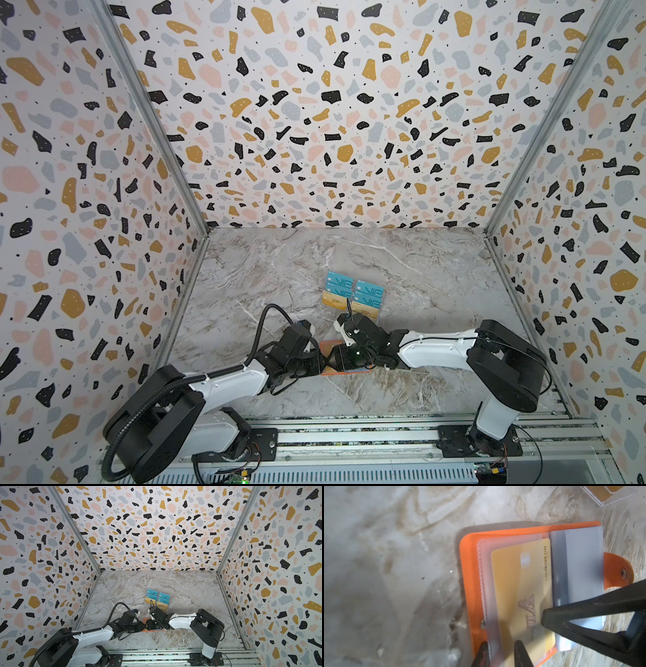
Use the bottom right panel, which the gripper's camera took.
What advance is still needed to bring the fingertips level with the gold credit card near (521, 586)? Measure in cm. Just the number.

2.4

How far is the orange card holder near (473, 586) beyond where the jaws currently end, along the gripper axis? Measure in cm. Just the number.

1.2

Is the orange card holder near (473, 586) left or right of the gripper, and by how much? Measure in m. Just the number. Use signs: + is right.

-0.016

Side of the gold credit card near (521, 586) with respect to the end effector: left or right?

right

